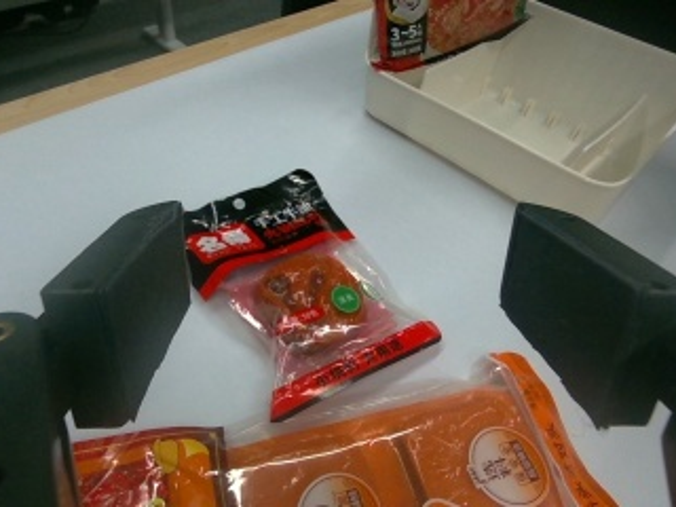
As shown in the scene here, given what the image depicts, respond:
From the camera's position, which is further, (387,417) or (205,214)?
(205,214)

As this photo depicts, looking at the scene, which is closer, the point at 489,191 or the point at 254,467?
the point at 254,467

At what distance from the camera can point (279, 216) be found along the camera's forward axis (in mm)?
312

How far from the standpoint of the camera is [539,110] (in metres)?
0.431

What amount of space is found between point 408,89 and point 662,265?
0.740 ft

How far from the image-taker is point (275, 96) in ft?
1.398

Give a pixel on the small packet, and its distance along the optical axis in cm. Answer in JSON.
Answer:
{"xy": [305, 290], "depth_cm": 25.8}

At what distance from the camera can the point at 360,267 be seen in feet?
0.967

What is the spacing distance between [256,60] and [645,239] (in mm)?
383

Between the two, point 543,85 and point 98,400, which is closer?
point 98,400

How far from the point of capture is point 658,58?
1.172 ft

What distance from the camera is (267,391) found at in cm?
23.7

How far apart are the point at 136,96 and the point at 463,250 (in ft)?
1.021

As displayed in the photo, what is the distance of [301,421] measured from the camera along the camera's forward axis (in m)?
0.220

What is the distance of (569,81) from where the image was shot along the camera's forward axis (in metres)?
0.404

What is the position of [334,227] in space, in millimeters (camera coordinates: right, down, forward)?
(-3, -18, 312)

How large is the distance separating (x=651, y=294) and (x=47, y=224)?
32.6 cm

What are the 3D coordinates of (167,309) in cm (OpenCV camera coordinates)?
(-3.4, 1.1, 9.1)
